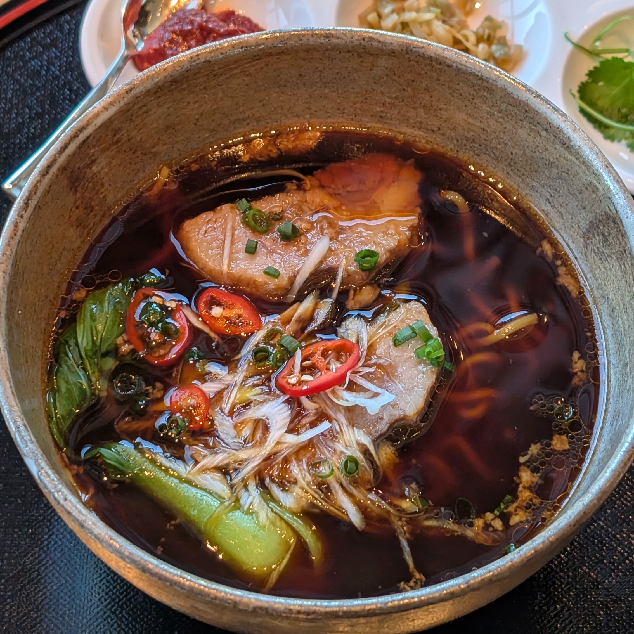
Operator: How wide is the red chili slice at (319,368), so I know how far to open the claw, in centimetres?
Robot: 1.3 centimetres
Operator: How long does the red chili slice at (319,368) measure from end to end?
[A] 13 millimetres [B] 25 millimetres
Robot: B
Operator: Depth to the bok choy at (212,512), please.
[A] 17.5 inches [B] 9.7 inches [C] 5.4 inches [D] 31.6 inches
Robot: B
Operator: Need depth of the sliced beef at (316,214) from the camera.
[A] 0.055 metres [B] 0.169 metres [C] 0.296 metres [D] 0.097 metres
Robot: C
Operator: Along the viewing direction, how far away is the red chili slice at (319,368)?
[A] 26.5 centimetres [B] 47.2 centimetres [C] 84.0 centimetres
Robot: A
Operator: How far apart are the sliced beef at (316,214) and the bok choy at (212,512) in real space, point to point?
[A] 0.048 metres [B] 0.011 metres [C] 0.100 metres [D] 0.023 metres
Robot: C
